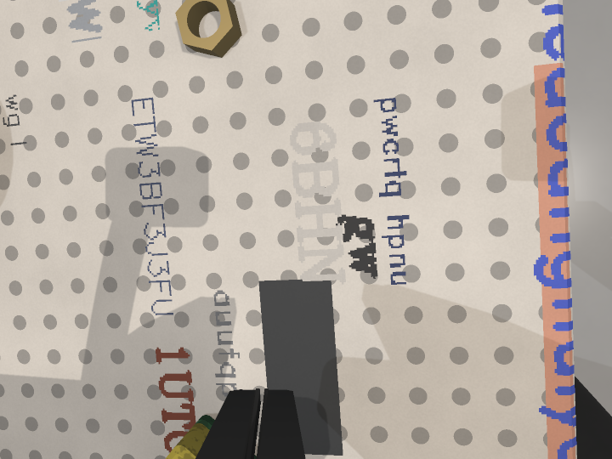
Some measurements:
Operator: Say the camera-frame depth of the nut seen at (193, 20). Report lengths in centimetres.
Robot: I'd say 17.5 cm.
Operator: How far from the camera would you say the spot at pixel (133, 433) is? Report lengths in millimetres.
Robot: 200 mm, roughly.
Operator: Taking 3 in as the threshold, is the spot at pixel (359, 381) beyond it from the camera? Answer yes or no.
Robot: Yes
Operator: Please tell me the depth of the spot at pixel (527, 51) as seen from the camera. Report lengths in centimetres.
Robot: I'd estimate 15.9 cm.
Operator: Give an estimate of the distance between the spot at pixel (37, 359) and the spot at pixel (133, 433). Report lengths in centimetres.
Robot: They're about 5.3 cm apart.
